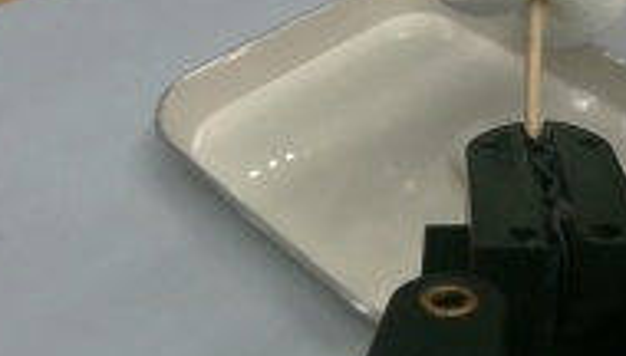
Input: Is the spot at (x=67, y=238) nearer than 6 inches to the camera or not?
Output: No.
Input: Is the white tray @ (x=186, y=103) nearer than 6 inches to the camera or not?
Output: No.
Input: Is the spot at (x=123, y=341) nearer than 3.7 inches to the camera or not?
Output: No.
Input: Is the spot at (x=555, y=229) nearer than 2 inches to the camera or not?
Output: No.
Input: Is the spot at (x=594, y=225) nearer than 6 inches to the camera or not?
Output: Yes.
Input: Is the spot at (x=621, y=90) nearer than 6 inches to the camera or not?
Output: No.
